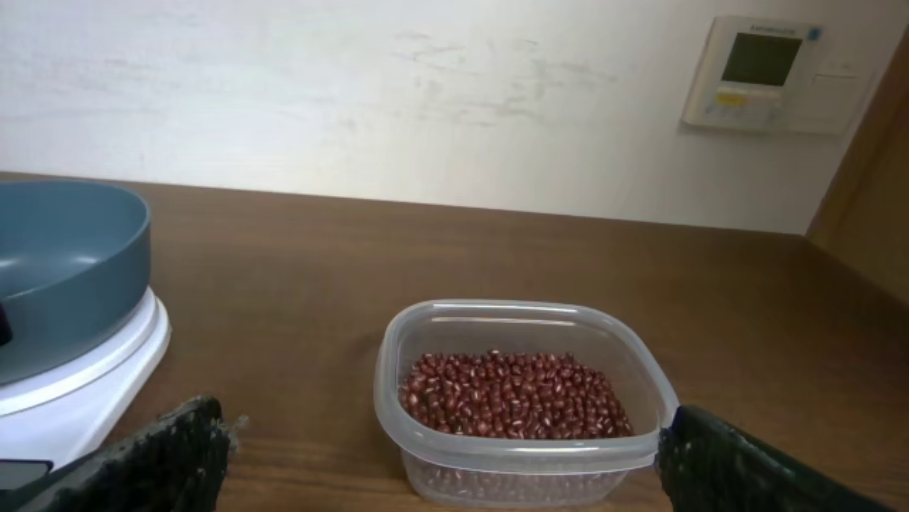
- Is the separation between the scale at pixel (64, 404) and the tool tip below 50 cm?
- Yes
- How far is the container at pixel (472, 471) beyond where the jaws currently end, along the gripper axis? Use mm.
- Roughly 93 mm
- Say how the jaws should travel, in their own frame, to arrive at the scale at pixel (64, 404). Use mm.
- Left: 222 mm, down: 115 mm, forward: 129 mm
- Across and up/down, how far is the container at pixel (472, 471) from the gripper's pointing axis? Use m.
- Right: 0.010 m, down: 0.122 m
